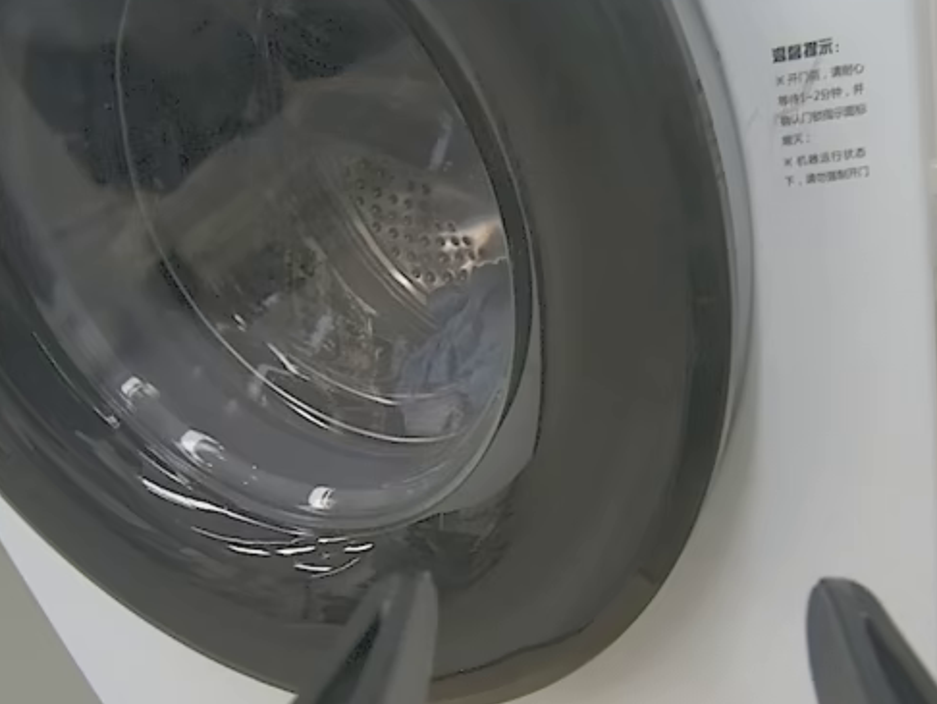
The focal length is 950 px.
From this photo, how wide is the printed notice at (818,80)?
2.9 centimetres
How far apart are the white washing machine at (562,166) and the printed notice at (818,80) in real space, point to point?
8.5 centimetres
Whats the length of the printed notice at (818,80)
4.4 centimetres
For this image, determine the depth of the printed notice at (818,80).
29.8 centimetres
Estimate the distance between the camera and the white washing machine at (562,166).
30.5 centimetres
